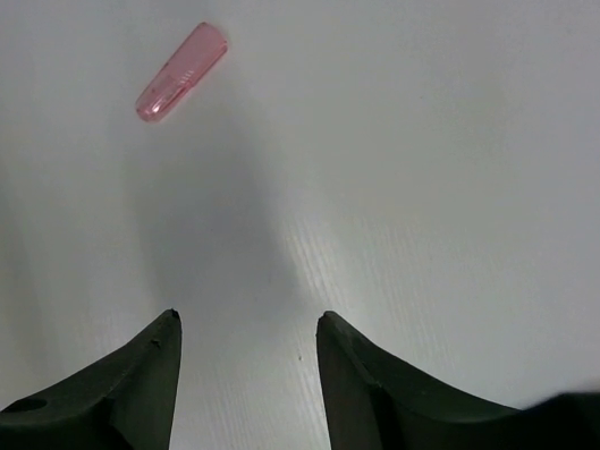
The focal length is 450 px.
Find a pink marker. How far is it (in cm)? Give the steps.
Pixel: (183, 73)
Opposite edges: (141, 119), (220, 29)
Apparent size = sqrt((220 - 141)^2 + (119 - 29)^2) = 120 px
True size ≈ 8.8 cm
Depth = focal length * true size / apparent size = 450 * 8.8 / 120 = 33.0 cm
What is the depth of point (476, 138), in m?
0.34
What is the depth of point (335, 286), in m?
0.34
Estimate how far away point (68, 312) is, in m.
0.34
